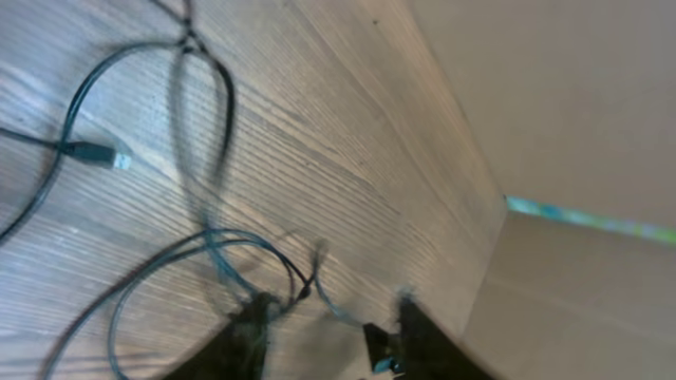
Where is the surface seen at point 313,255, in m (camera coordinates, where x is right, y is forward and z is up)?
(-0.034, 0.454, -0.086)

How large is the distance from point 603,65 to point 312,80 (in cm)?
39.9

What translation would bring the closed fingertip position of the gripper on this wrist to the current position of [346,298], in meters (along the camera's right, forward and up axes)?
(0.013, 0.426, -0.130)

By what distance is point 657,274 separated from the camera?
29.07 inches

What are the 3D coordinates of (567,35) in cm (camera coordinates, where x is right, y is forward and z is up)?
(30.1, 44.7, 20.4)

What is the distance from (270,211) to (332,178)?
101 mm

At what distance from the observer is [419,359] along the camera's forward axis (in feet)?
0.228

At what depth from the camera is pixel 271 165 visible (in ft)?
1.259

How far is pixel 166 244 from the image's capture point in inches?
12.43

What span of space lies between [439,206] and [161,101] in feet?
1.769

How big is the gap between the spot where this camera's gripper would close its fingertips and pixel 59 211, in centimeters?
26.4

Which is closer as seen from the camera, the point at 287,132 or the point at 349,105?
the point at 287,132

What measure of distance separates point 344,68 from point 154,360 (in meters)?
0.385

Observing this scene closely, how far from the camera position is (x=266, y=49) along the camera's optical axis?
1.161 ft

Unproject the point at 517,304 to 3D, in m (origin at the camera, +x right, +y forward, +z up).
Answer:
(0.448, 0.859, -0.287)

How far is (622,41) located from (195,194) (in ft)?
1.751

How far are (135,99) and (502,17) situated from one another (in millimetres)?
461

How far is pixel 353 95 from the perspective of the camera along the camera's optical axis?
0.457 metres

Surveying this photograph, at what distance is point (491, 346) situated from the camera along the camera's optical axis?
2.781 feet

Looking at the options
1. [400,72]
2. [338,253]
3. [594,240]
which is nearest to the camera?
[338,253]

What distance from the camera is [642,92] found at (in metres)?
0.472

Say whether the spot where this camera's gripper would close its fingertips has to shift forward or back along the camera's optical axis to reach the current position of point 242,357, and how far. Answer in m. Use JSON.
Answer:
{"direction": "back", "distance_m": 0.029}

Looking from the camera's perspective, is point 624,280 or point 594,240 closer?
point 624,280

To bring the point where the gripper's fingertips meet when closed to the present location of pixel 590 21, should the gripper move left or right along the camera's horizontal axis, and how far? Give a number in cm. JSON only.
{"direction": "right", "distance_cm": 31.1}

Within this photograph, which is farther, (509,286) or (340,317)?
(509,286)

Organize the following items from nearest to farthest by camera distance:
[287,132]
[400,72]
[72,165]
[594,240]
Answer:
[72,165] → [287,132] → [400,72] → [594,240]

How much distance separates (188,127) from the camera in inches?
12.26
